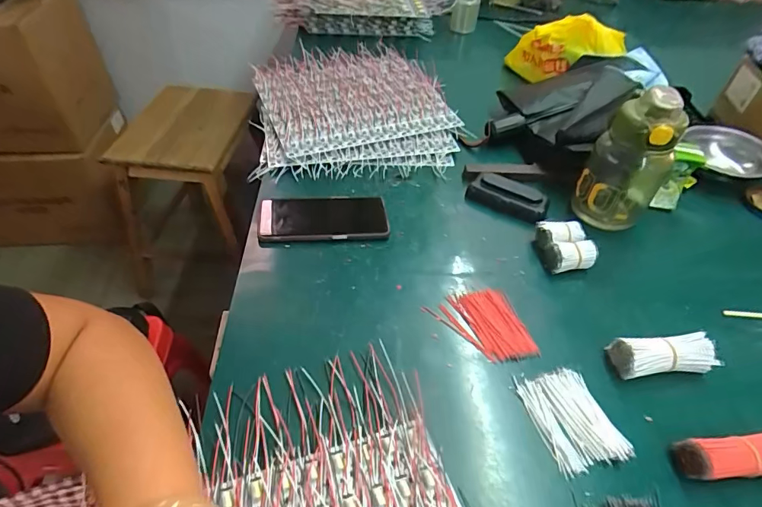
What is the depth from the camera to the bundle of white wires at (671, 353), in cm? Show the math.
Edges: (606, 358), (715, 350)
True size across the line of sight ≈ 10.8 cm
Apparent size = √((715 − 606)² + (358 − 350)²) = 109 px
Focal length ≈ 440 px
Depth = focal length × true size / apparent size = 440 × 10.8 / 109 = 43.6 cm
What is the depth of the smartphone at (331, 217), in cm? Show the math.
Edges: (258, 221), (387, 217)
True size across the line of sight ≈ 16.7 cm
Apparent size = √((387 − 258)² + (221 − 217)²) = 129 px
Depth = focal length × true size / apparent size = 440 × 16.7 / 129 = 57.0 cm
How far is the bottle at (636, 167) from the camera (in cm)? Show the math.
Edges: (668, 86), (596, 228)
True size across the line of sight ≈ 19.5 cm
Apparent size = √((668 − 596)² + (228 − 86)²) = 159 px
Depth = focal length × true size / apparent size = 440 × 19.5 / 159 = 54.0 cm
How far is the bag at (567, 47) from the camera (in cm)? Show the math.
Edges: (506, 67), (622, 31)
True size across the line of sight ≈ 21.5 cm
Apparent size = √((622 − 506)² + (67 − 31)²) = 121 px
Depth = focal length × true size / apparent size = 440 × 21.5 / 121 = 78.2 cm
